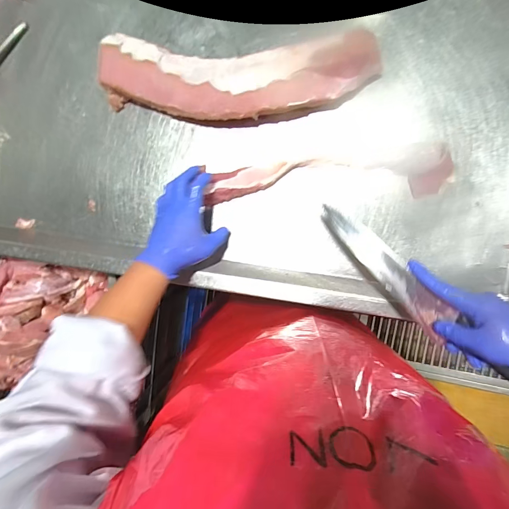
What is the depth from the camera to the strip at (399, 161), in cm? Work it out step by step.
Opposite edges: (212, 177), (453, 170)
True size parallel to the image plane ≈ 38.5 cm
Size in pixels = √((453 − 212)² + (177 − 170)²) = 241 px
Focal length ≈ 320 px
Distance = focal length × true size / size in pixels = 320 × 38.5 / 241 = 51.1 cm
